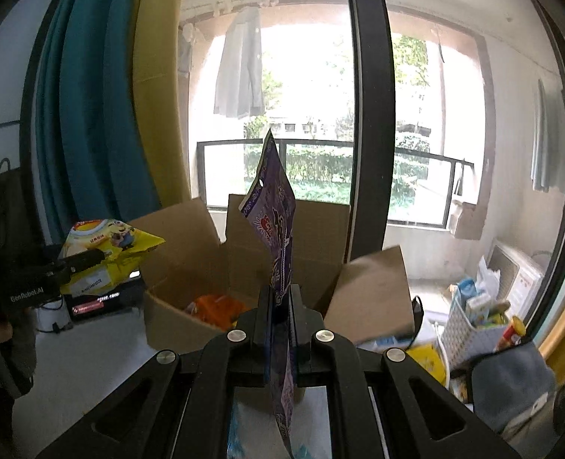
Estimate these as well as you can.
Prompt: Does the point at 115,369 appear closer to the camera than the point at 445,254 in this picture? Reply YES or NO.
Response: YES

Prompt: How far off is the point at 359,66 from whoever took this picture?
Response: Around 339 millimeters.

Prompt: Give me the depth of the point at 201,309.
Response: 389 millimeters from the camera.

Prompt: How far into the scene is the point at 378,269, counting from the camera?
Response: Somewhere near 325 millimeters.

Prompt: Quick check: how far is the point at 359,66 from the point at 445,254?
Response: Around 1968 millimeters.

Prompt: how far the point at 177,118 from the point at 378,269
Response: The distance is about 428 millimeters.

